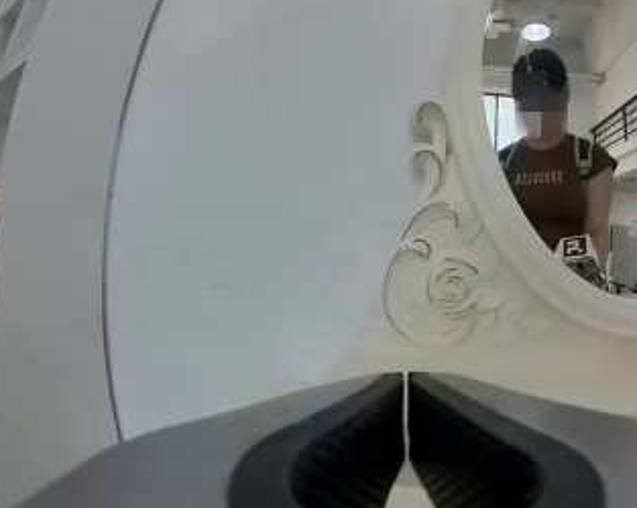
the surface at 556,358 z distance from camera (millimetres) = 288
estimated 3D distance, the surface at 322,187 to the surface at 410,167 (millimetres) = 134
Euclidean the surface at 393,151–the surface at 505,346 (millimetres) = 302
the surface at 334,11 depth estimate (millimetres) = 435
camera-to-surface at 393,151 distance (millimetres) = 408
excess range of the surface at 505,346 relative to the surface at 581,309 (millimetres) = 51
